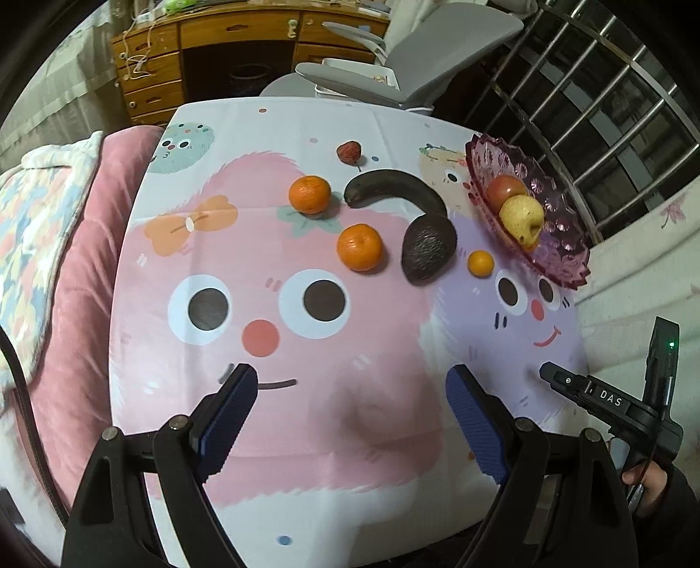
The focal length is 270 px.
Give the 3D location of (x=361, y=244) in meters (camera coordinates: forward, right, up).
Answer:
(0.245, 0.012, 0.048)

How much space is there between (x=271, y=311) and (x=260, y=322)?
15 millimetres

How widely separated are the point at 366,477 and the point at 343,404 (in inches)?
2.98

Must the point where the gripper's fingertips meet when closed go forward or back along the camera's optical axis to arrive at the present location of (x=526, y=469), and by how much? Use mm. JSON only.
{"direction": "back", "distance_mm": 80}

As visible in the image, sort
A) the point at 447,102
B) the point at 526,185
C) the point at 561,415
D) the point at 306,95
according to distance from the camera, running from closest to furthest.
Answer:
1. the point at 561,415
2. the point at 526,185
3. the point at 306,95
4. the point at 447,102

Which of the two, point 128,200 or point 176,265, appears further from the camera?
point 128,200

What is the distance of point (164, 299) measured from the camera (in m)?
0.216

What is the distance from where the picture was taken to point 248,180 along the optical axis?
11.04 inches

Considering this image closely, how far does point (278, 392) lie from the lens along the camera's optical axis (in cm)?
21.7

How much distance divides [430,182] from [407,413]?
30.4 cm

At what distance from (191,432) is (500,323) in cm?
33.0

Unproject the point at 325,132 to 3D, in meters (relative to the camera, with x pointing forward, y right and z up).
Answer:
(0.337, -0.033, 0.238)

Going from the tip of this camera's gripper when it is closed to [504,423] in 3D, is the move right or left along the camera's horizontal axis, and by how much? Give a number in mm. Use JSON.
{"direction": "right", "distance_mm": 52}

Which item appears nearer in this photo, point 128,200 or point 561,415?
point 561,415

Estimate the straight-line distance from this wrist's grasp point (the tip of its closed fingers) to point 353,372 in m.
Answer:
0.112

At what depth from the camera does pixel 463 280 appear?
301mm

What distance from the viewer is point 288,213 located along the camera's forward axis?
0.277 m

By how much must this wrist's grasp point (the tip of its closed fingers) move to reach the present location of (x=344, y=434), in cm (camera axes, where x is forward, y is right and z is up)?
(8.6, -0.3, -8.8)

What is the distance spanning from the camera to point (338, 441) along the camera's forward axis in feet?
0.700

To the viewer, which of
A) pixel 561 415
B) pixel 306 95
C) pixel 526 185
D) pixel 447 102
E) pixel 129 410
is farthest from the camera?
pixel 447 102

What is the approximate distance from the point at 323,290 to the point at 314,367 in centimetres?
7.3

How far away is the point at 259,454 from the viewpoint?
194 mm

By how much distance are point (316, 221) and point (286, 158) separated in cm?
10.7

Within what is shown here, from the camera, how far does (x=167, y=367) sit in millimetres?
198

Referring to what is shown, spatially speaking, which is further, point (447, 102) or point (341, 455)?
point (447, 102)

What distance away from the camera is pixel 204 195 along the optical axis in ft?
0.857

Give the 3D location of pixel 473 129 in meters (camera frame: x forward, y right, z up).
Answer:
(0.719, 0.427, 0.574)
